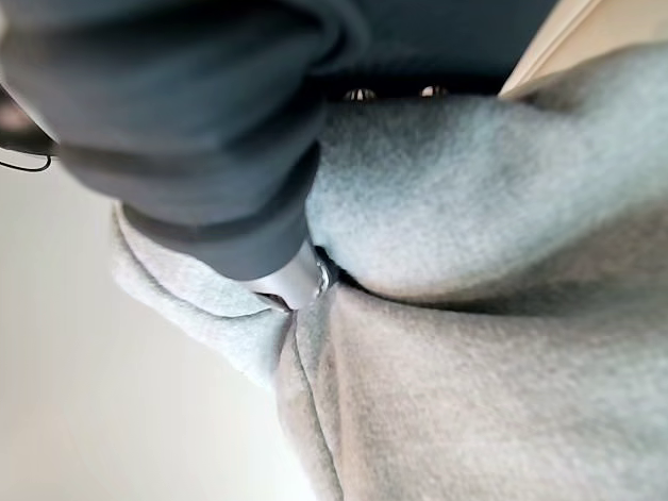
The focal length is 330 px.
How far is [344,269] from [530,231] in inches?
1.88

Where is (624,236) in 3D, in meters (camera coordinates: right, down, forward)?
(0.072, -0.003, 0.086)

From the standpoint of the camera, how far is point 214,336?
0.105 m

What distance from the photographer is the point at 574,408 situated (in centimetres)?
7.8

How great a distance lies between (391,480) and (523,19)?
0.112 m

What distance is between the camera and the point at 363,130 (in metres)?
0.081

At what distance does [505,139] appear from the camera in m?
0.080

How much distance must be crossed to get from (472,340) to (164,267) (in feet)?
0.279

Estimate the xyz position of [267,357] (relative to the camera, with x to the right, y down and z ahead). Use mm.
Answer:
(-24, 38, 117)

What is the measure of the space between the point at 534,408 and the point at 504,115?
7.0 cm

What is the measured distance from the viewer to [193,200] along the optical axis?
0.212 feet

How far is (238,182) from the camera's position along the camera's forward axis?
0.063m

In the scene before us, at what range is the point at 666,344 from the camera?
7.7cm

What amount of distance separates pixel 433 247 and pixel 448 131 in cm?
2.7

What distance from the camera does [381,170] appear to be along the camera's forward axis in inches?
3.22

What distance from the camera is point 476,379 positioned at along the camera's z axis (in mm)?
88

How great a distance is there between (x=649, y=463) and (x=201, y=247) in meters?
0.107

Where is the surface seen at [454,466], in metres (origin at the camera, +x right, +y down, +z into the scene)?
(0.032, 0.057, 0.087)
